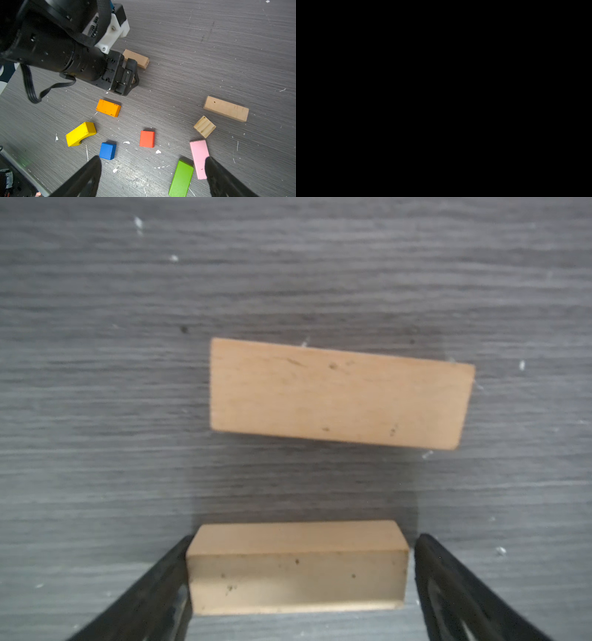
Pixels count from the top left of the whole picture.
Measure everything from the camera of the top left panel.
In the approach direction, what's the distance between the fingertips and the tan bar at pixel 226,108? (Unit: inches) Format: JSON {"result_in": 4.8}
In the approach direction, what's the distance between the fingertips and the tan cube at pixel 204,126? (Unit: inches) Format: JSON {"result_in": 4.2}
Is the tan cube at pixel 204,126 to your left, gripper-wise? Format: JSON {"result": false}
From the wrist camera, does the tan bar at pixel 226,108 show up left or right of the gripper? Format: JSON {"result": "right"}
